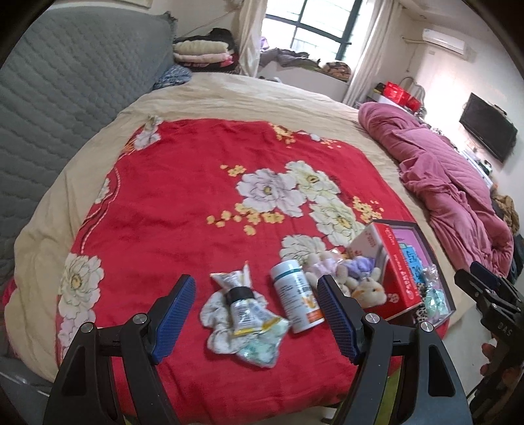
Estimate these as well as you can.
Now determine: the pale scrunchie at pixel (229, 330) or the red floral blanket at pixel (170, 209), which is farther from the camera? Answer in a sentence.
Looking at the pale scrunchie at pixel (229, 330) and the red floral blanket at pixel (170, 209), the one further back is the red floral blanket.

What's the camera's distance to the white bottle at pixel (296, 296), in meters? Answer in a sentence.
The white bottle at pixel (296, 296) appears at a camera distance of 0.270 meters.

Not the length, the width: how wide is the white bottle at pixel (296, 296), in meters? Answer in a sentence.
The white bottle at pixel (296, 296) is approximately 0.049 meters in width.

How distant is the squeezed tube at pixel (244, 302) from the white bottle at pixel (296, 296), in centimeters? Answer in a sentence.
Taking depth into account, the white bottle at pixel (296, 296) and the squeezed tube at pixel (244, 302) are 7.8 centimeters apart.

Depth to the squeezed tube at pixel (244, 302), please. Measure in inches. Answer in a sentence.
From the lens, the squeezed tube at pixel (244, 302) is about 9.4 inches away.

